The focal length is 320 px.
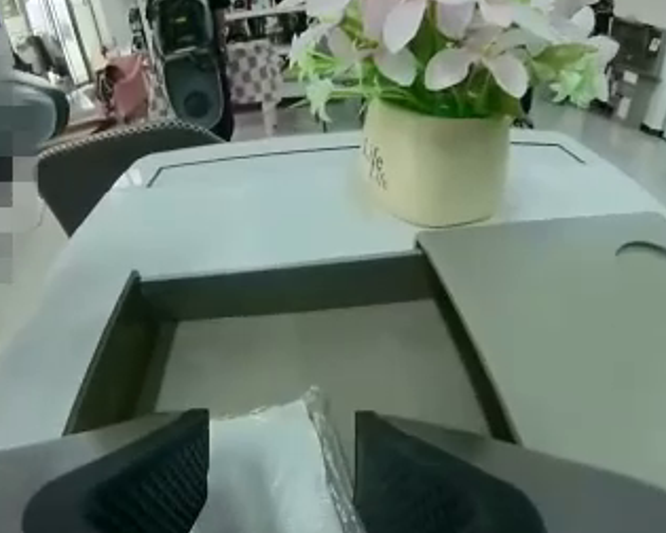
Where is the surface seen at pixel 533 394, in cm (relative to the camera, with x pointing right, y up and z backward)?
(6.3, -3.9, -9.1)

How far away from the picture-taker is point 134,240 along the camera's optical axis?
0.228m

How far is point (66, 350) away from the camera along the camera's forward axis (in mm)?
146

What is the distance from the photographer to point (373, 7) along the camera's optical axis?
140 millimetres

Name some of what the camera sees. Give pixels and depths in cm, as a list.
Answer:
- grey rectangular open-lidded container (259, 288): 15.4 cm

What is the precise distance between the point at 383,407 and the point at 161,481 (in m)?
0.090

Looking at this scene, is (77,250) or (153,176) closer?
(77,250)

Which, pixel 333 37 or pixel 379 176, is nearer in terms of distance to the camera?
pixel 333 37

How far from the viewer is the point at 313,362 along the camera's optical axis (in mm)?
145

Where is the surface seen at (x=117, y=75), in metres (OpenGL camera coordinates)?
(-2.261, 2.098, -2.645)

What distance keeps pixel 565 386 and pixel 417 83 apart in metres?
0.173

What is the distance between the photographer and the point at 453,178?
210 millimetres

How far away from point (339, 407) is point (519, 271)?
94mm

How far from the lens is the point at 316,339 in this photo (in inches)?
6.10

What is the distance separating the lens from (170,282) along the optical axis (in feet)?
0.470

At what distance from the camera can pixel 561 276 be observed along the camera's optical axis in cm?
12.9

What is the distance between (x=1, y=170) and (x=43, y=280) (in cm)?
11.0

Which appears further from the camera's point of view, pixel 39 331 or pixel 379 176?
pixel 379 176
